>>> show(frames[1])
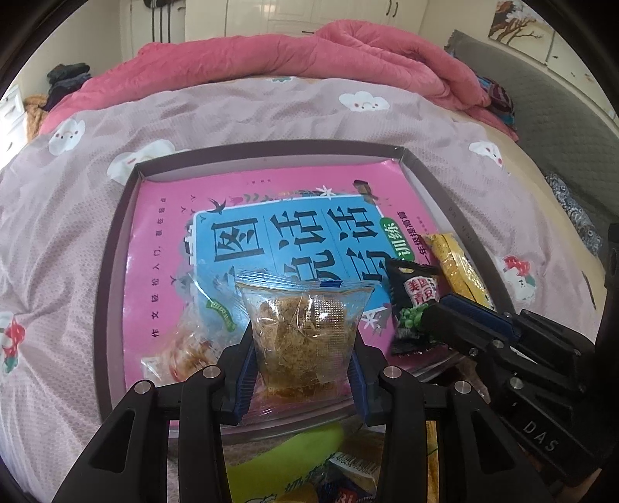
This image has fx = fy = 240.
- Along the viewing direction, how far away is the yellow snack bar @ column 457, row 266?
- 6.3 in
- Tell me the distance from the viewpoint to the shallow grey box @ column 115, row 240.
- 5.4 in
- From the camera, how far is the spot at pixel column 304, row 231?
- 7.4 in
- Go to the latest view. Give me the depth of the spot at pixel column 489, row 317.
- 4.0 in
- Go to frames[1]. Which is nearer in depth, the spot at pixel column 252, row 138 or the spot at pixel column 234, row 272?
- the spot at pixel column 234, row 272
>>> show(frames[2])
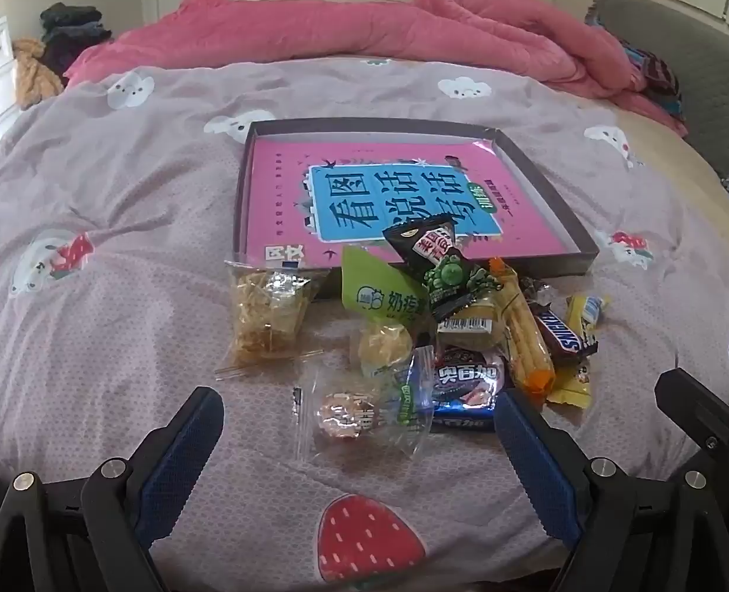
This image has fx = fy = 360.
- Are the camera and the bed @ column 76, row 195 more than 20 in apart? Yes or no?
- no
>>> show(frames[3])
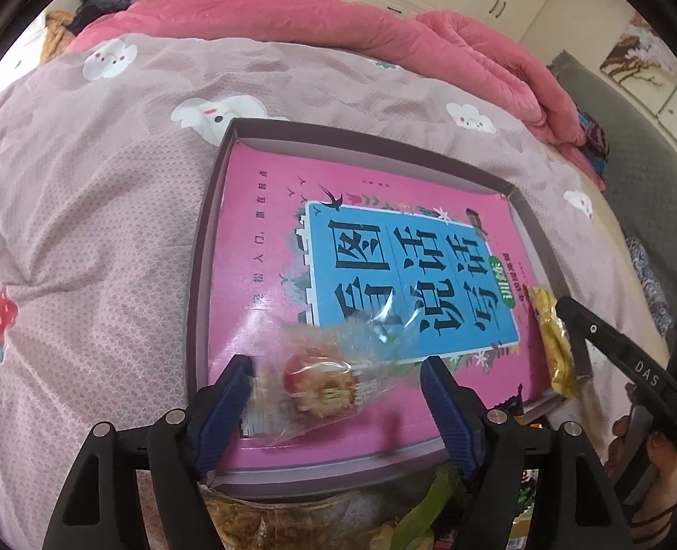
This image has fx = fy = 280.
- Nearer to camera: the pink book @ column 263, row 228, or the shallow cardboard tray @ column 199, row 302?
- the shallow cardboard tray
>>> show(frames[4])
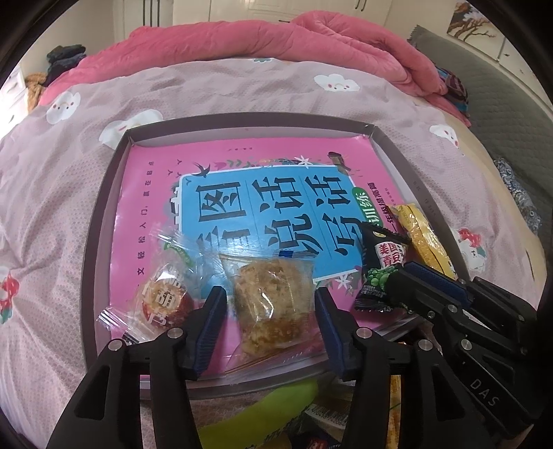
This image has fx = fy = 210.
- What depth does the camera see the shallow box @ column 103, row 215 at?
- 4.9 in
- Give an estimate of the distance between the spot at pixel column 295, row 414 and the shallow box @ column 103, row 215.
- 7.2 in
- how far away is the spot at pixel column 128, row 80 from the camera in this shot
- 9.6 in
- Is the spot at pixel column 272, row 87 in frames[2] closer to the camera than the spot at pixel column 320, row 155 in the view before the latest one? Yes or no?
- no
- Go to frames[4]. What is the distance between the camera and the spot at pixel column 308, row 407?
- 3.5 in
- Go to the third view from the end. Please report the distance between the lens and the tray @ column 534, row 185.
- 14.0 in
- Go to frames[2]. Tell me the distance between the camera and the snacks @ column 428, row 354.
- 8.4 in
